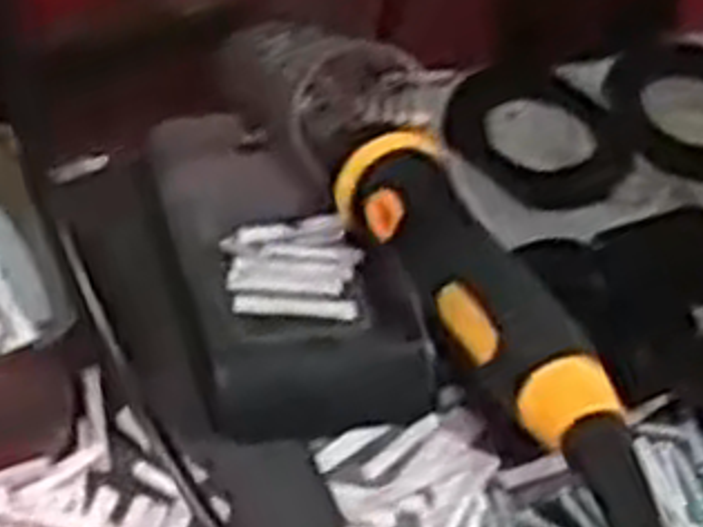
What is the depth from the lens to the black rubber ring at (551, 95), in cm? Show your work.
Opposite edges: (463, 78), (612, 194)
Physical span parallel to the image plane ≈ 5.8 cm
Span in the image = √((612 − 463)² + (194 − 78)²) = 189 px
Focal length ≈ 1610 px
Distance = focal length × physical span / span in the image = 1610 × 5.8 / 189 = 49.4 cm
